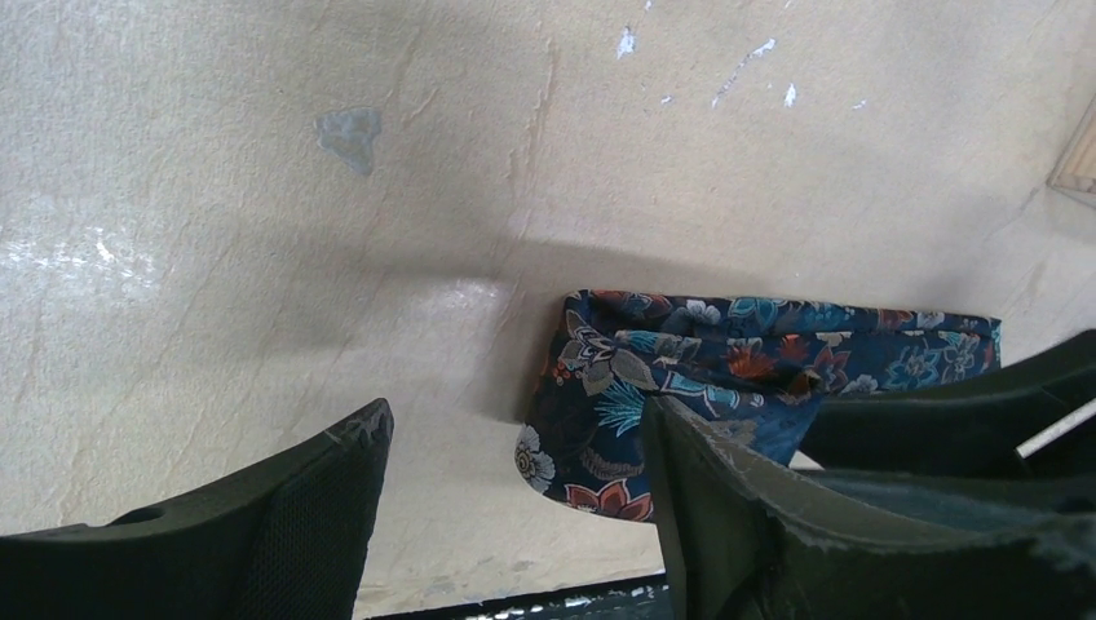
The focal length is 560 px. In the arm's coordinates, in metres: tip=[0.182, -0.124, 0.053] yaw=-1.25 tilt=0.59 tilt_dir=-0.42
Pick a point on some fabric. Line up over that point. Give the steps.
Fabric: at (747, 355)
Spot straight below the gripper: (476, 340)
Error right in the picture ≈ 0.104 m
Error up in the picture ≈ -0.020 m
Picture right, in the arm's axes = (cos(yaw), sin(yaw)) = (cos(-1.25), sin(-1.25)) = (0.315, -0.949)
Picture up, in the arm's axes = (-sin(yaw), cos(yaw)) = (0.949, 0.315)
Move = error right × picture right + error up × picture up = 0.104 × (0.315, -0.949) + (-0.020) × (0.949, 0.315) = (0.014, -0.105) m
Goal = tip + move = (0.182, -0.124) + (0.014, -0.105) = (0.196, -0.229) m
Distance to move = √(0.014² + (-0.105)²) = 0.106 m
Lined up to begin with (within 0.02 m)? 0.106 ≥ 0.02, so no
